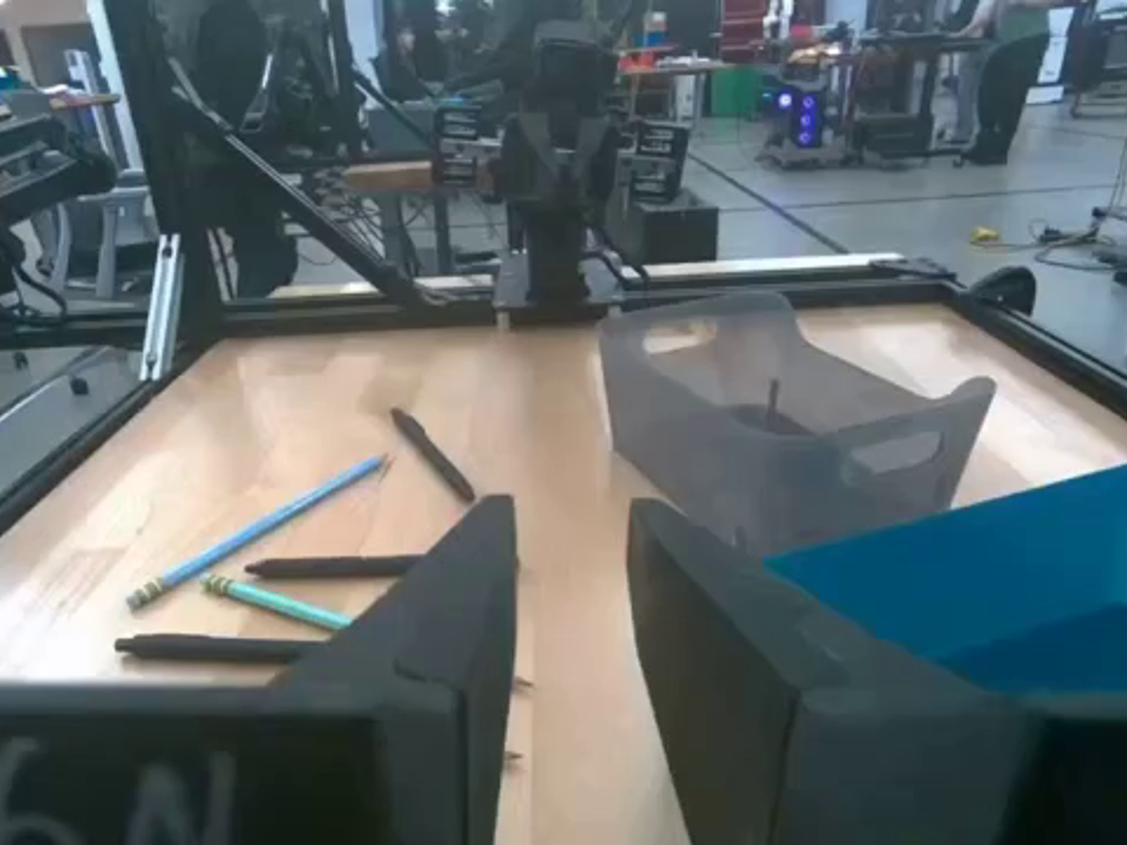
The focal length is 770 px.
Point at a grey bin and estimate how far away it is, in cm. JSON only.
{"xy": [806, 456], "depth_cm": 33.5}
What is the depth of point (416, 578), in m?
0.08
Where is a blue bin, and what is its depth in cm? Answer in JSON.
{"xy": [1067, 587], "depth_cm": 32.2}
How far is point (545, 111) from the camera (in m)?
0.54
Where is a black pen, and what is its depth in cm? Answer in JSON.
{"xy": [409, 426], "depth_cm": 54.1}
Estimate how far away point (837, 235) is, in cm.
379.4
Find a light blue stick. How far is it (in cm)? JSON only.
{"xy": [243, 590], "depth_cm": 38.2}
